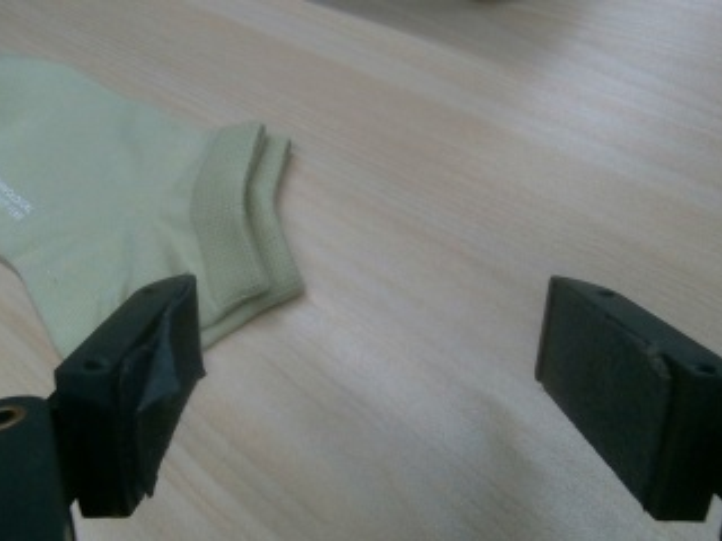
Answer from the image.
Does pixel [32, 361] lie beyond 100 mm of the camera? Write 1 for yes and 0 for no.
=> 1
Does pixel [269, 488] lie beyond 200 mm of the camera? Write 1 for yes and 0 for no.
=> 0
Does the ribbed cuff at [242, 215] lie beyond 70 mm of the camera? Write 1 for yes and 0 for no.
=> 1
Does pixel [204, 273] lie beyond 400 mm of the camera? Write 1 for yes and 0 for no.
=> 0
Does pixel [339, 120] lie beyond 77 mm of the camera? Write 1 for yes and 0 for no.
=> 1
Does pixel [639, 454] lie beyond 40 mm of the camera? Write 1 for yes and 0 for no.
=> 1
